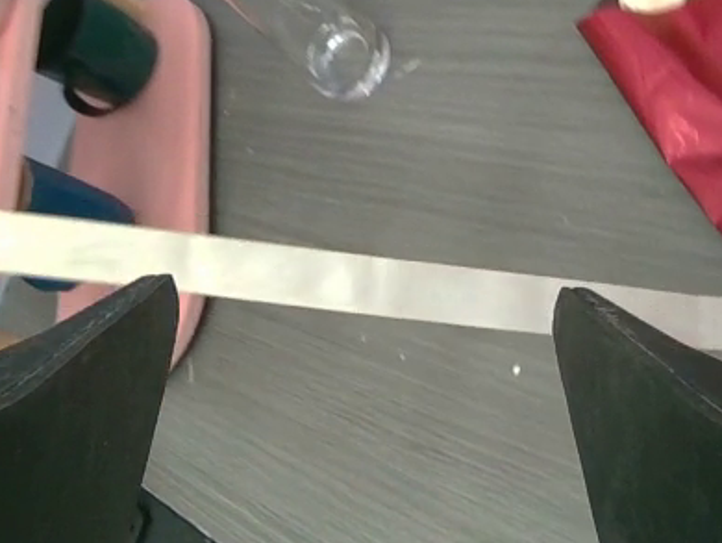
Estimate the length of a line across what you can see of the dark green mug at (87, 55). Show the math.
Actual span ≈ 8.8 cm
Edges: (63, 90), (119, 12)
Span in pixels = √((119 − 63)² + (90 − 12)²) = 96 px
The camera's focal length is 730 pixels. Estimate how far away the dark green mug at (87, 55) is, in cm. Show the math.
Distance from the camera = focal length × actual span / span in pixels = 730 × 8.8 / 96 = 66.9 cm
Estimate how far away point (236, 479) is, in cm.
52.5
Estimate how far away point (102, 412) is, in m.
0.111
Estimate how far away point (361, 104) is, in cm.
56.2
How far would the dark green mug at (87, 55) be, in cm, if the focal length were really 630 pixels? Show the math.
Distance from the camera = focal length × actual span / span in pixels = 630 × 8.8 / 96 = 57.8 cm
